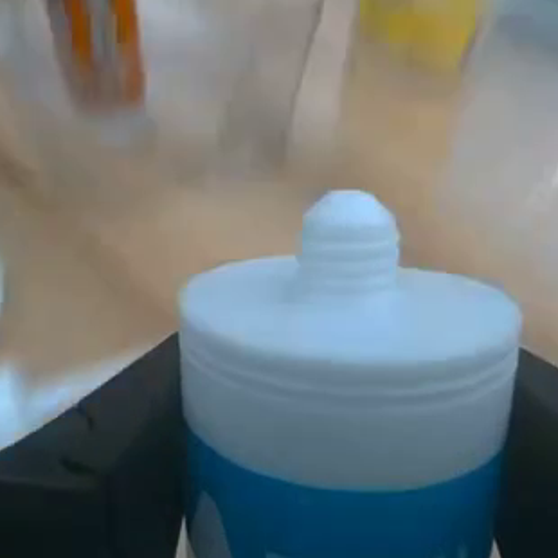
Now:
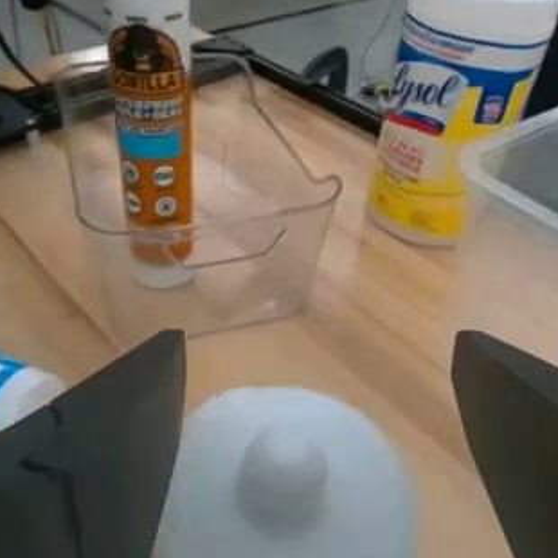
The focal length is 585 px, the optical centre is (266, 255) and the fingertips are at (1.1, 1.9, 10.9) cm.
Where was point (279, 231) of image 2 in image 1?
[250, 57]
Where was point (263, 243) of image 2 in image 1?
[232, 75]
